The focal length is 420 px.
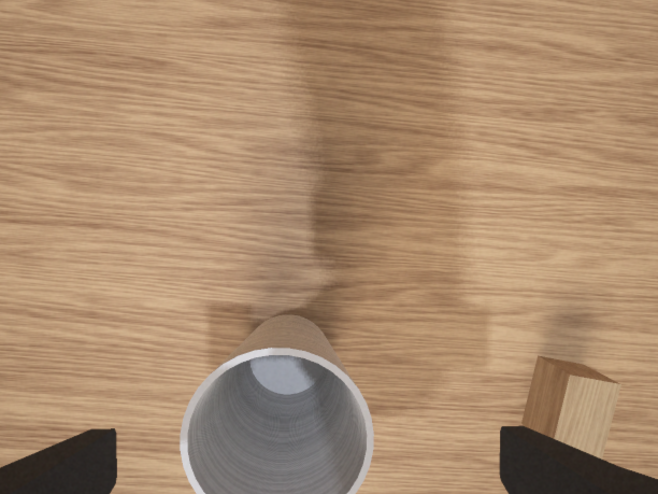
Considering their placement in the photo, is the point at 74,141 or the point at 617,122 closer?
the point at 74,141

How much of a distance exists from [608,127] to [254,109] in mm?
240

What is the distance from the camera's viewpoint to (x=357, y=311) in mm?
287

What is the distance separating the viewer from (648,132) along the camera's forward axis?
11.40 inches

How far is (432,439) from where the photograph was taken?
297mm

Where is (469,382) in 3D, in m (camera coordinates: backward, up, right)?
(-0.295, -0.096, 0.099)

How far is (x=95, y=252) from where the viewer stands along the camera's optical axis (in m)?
0.273

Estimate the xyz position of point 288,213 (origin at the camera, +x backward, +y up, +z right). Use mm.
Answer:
(-279, 22, -27)

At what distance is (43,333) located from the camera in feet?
0.902

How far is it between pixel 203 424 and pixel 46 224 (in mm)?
177

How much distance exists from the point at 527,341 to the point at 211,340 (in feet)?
0.723

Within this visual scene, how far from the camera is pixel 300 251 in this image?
28.1cm

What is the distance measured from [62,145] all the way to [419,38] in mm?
242

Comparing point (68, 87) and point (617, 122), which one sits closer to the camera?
point (68, 87)

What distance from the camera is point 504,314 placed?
293mm

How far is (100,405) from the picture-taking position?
28.1 cm
